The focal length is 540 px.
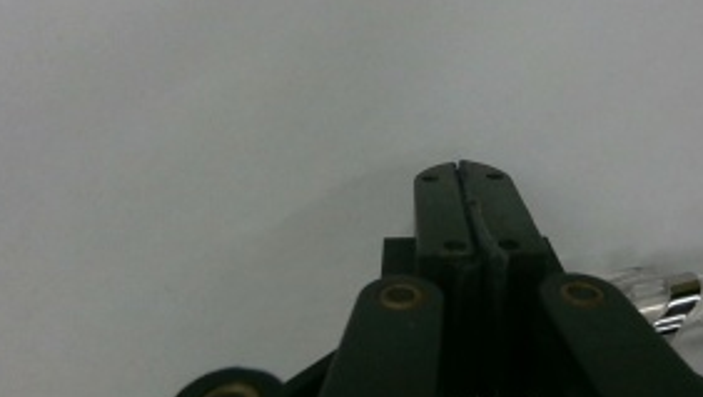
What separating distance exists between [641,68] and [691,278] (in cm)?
4.4

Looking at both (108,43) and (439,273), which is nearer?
(439,273)

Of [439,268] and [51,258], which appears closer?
[439,268]

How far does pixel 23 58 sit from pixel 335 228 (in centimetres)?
8.7

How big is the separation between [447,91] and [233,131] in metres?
0.048

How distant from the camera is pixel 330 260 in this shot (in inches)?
4.49

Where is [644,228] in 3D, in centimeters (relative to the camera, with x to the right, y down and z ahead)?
(5.8, 0.6, 10.2)

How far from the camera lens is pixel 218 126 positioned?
0.124 metres

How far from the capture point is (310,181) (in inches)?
4.63

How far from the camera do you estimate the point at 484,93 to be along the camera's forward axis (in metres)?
0.113

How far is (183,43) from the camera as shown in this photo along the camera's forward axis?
0.423 ft

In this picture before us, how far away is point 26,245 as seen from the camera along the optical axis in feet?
0.421

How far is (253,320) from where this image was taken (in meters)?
0.115

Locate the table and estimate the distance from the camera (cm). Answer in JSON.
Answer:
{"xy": [135, 58], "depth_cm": 13.1}

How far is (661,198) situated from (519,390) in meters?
0.053

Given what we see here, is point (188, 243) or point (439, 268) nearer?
point (439, 268)

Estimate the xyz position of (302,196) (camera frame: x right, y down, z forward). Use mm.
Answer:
(-10, -1, 117)

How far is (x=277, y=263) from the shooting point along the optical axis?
0.381 ft
